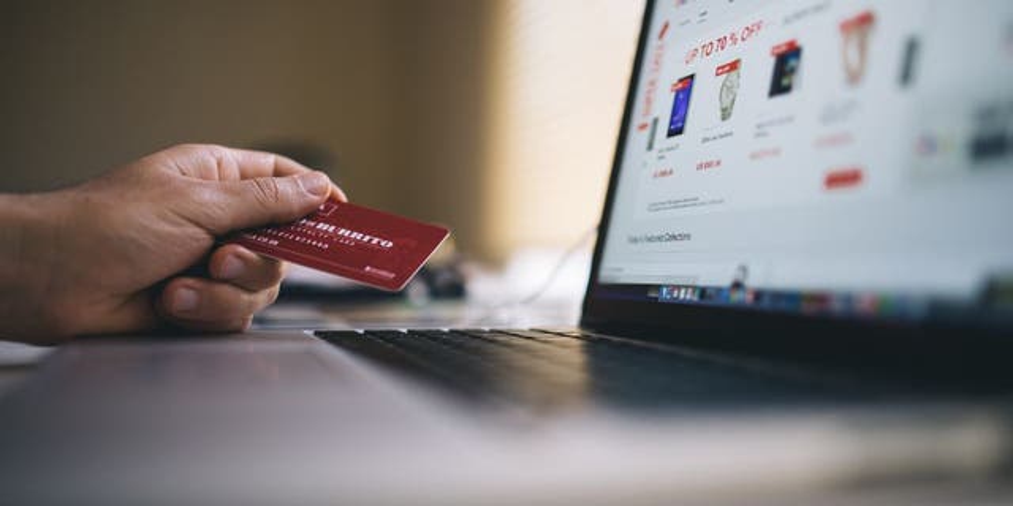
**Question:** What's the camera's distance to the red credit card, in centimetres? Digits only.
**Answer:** 45.8

